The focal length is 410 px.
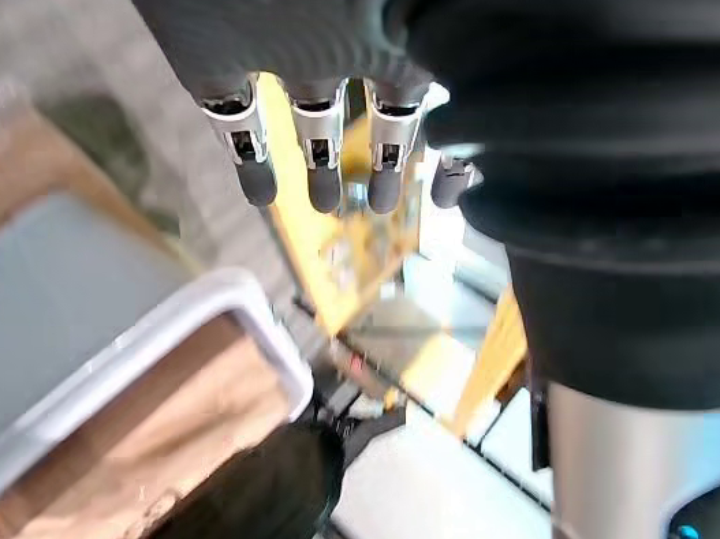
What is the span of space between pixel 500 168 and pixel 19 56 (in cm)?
71.9

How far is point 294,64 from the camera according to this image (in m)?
0.082

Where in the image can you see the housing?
[245, 512]

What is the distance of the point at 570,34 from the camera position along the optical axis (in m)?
0.048

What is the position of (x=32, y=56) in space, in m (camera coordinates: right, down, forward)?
(-0.436, -0.283, 0.550)

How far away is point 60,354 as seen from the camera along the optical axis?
1.127 ft

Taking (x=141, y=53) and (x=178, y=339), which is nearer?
(x=178, y=339)

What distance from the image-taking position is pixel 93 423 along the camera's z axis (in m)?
0.348

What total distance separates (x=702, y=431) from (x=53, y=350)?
425 mm

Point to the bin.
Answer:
[191, 330]

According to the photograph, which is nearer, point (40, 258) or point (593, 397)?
point (593, 397)

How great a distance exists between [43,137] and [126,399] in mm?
373

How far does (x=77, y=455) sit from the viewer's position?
0.337 metres

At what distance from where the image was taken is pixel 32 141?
0.512 m

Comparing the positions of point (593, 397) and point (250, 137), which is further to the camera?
point (250, 137)

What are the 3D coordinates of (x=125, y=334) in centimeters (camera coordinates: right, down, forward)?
(-19.2, 5.4, 33.7)

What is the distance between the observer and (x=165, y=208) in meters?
0.846

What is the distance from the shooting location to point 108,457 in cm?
34.0

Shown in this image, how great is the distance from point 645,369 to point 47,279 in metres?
0.486
